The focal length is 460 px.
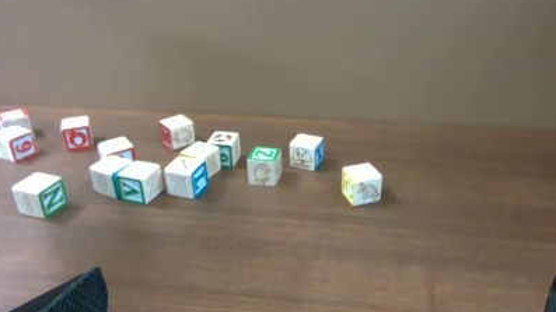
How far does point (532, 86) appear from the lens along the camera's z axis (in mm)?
564

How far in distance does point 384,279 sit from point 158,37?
0.44 m

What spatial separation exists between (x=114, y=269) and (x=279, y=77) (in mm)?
334

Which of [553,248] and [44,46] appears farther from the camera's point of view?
[44,46]

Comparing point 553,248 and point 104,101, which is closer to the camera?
point 553,248

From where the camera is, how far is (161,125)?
56.0 cm

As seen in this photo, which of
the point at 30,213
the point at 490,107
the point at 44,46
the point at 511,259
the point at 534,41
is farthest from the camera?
the point at 44,46

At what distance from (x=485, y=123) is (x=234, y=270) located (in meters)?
0.41

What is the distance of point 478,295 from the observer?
0.34 metres

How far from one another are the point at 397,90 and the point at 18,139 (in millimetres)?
460

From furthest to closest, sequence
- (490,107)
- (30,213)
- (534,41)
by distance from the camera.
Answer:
1. (490,107)
2. (534,41)
3. (30,213)

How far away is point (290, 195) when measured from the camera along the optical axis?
1.539 ft

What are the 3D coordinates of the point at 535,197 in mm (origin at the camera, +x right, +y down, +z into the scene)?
(267, 44, 448)

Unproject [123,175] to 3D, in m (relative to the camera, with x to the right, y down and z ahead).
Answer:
(-0.146, 0.018, 0.456)

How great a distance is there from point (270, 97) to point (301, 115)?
1.97 inches

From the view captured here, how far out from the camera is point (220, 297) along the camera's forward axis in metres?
0.35

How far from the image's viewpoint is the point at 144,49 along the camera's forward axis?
2.071ft

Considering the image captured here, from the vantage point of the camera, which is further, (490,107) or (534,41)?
(490,107)

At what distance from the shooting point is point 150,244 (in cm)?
40.9

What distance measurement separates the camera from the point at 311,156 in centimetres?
49.9

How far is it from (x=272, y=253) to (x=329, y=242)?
5.1 centimetres

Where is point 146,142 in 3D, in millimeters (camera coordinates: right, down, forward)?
(-161, -18, 583)

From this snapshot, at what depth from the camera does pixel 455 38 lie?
55.3 centimetres
